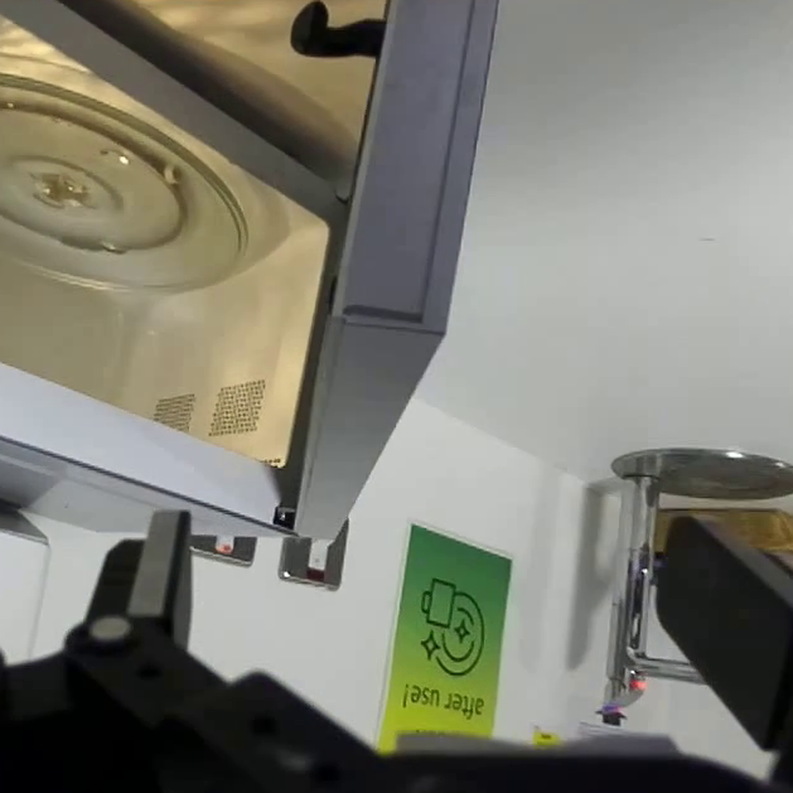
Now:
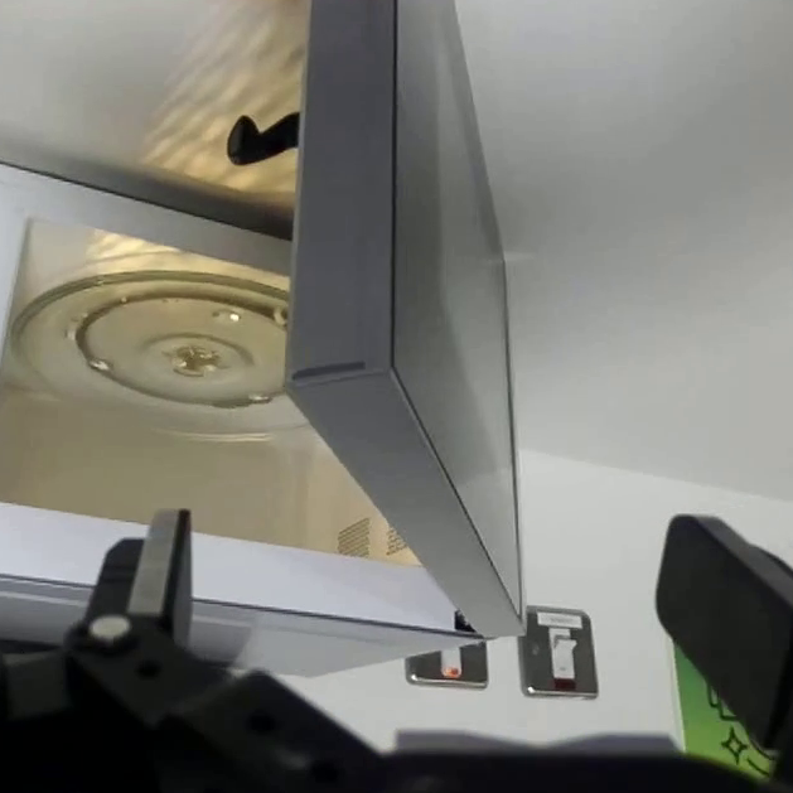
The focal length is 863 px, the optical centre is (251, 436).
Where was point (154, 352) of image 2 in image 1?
[19, 169]
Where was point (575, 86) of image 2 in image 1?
[530, 44]
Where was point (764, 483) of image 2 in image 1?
[513, 433]
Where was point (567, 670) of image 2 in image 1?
[320, 562]
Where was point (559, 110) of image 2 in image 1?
[506, 61]
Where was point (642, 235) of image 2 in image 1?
[520, 199]
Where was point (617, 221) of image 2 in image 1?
[506, 180]
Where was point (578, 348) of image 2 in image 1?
hidden
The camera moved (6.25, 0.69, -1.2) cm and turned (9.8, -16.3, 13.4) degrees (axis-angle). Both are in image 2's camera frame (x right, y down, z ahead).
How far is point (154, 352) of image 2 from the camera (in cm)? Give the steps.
Same point in image 1: (19, 169)
Lens distortion: small
With the camera's turn undone = (19, 169) rotated by (-9.8, 16.3, -13.4) degrees = (237, 360)
Disparity in x = 237 - 154 = 83 px
Pixels from centre = 237 - 251 = -14 px
Depth = (focal length * move right - pixels from centre * move ahead) / disparity = (863 * 6.25 - (-14) * (-1.2)) / 83 = (5393.75 - 16.8) / 83 = 5376.95 / 83 = 64.8 cm
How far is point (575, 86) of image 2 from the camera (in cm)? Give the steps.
Same point in image 1: (530, 44)
Lens distortion: small
With the camera's turn undone = (530, 44) rotated by (-9.8, 16.3, -13.4) degrees = (709, 89)
Disparity in x = 709 - 575 = 134 px
Pixels from centre = 709 - 251 = 458 px
Depth = (focal length * move right - pixels from centre * move ahead) / disparity = (863 * 6.25 - 458 * (-1.2)) / 134 = (5393.75 - (-549.6)) / 134 = 5943.35 / 134 = 44.4 cm
